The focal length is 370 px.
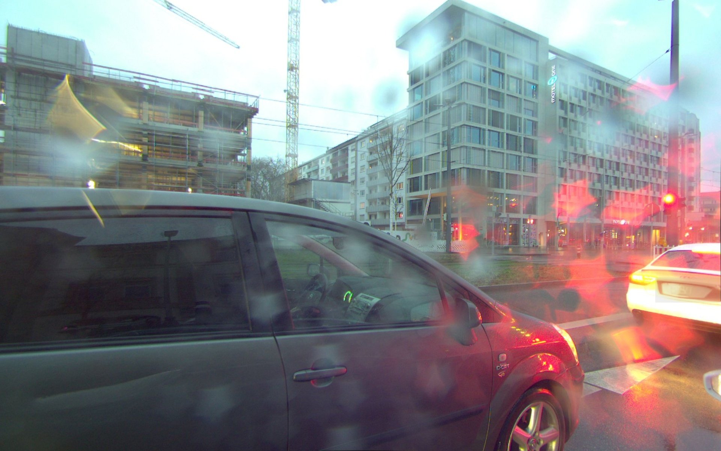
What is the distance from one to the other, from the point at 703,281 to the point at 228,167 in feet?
138

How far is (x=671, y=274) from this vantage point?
5239mm

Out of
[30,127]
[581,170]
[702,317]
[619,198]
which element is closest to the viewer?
[702,317]

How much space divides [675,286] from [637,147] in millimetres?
91455

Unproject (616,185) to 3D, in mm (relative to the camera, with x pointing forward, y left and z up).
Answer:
(73171, -50047, 8137)

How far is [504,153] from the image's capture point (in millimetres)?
60127

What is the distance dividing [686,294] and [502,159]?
58.4 m

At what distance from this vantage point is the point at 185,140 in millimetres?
40060

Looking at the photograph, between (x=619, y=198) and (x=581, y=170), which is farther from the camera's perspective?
(x=619, y=198)

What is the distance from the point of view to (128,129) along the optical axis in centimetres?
4003

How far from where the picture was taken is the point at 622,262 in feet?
18.9

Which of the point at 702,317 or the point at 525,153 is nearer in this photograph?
the point at 702,317

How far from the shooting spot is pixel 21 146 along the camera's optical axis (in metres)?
34.2

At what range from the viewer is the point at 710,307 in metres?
4.85

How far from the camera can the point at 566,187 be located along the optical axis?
214ft

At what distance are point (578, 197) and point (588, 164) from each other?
6816mm

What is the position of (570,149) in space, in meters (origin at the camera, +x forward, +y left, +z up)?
(65.30, -36.63, 13.43)

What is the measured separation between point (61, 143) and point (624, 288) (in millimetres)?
45353

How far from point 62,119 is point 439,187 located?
47727mm

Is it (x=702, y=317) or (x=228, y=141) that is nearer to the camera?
(x=702, y=317)

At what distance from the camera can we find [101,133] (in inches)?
1653

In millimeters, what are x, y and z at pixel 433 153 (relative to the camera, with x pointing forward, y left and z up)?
(60718, -11579, 11820)

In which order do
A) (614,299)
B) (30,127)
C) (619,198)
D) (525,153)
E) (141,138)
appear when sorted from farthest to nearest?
(619,198) > (525,153) > (141,138) > (30,127) > (614,299)
